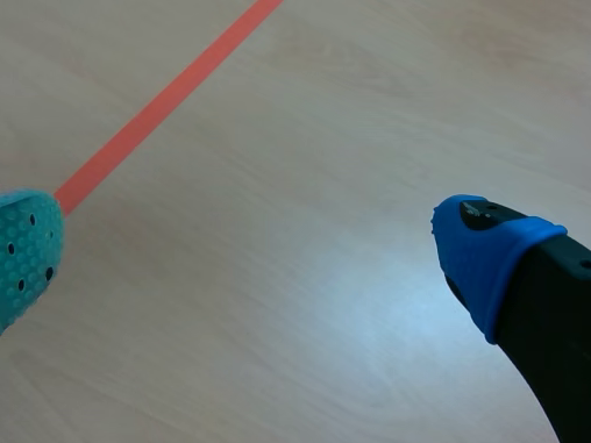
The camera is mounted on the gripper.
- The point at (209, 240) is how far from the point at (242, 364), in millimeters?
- 90 mm
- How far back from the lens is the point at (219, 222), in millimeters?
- 337 mm
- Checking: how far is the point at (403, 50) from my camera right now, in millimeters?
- 440 mm
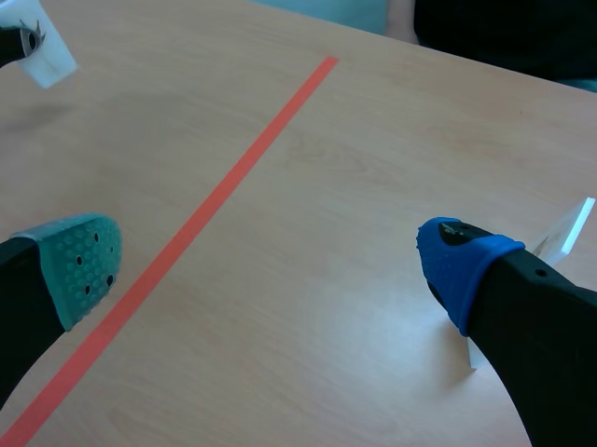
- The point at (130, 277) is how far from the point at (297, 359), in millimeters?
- 184 mm
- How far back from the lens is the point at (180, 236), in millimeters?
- 389 mm
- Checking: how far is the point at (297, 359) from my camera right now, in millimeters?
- 330 mm
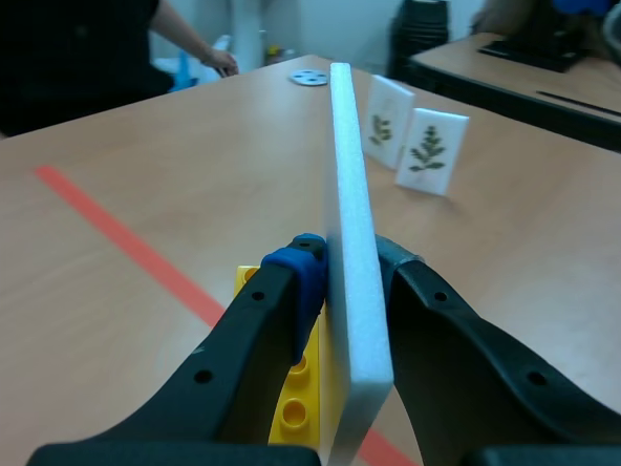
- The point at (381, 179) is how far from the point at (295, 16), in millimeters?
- 2195 mm
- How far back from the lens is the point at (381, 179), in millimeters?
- 492 mm
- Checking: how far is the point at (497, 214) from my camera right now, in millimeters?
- 453 mm
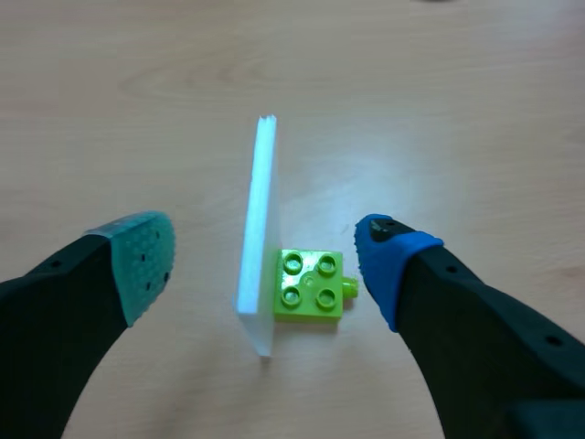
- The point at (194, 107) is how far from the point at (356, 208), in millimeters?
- 146 mm
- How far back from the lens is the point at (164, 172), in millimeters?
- 246 mm
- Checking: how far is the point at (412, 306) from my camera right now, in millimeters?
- 103 mm
